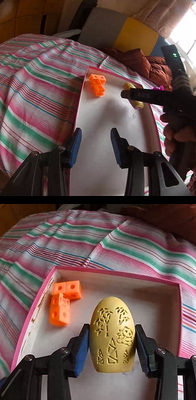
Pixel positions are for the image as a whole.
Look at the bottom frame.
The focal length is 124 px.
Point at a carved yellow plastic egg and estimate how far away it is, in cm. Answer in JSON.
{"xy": [113, 335], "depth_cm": 9.8}
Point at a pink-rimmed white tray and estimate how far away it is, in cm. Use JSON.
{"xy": [117, 276], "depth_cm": 16.2}
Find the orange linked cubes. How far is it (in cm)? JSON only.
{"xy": [63, 305], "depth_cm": 15.3}
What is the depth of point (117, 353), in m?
0.093
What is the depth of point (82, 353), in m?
0.084
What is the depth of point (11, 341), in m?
0.154
